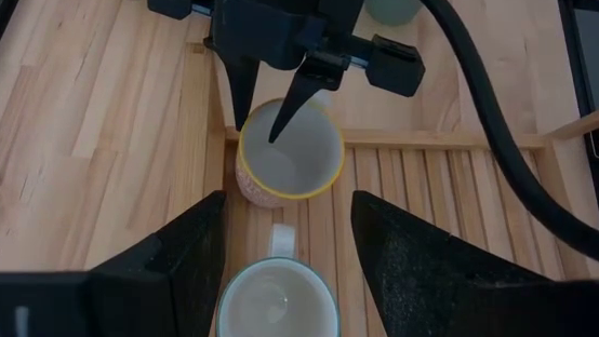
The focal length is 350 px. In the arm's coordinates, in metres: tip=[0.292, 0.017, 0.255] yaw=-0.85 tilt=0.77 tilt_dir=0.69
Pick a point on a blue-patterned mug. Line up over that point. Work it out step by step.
Blue-patterned mug: at (278, 297)
Where the gripper would land: (273, 265)
Offset right in the picture ≈ 0.004 m
Offset up in the picture ≈ -0.022 m
Picture right, in the arm's axes = (cos(yaw), sin(yaw)) = (cos(-0.85), sin(-0.85)) = (0.660, -0.751)
Picture up, in the arm's axes = (-sin(yaw), cos(yaw)) = (0.751, 0.660)
Move = offset right × picture right + offset up × picture up = 0.004 × (0.660, -0.751) + (-0.022) × (0.751, 0.660) = (-0.014, -0.018) m
New position = tip + move = (0.292, 0.017) + (-0.014, -0.018) = (0.278, -0.001) m
Distance to move = √((-0.014)² + (-0.018)²) = 0.023 m
Lined up already (within 0.02 m)? 0.023 ≥ 0.02, so no
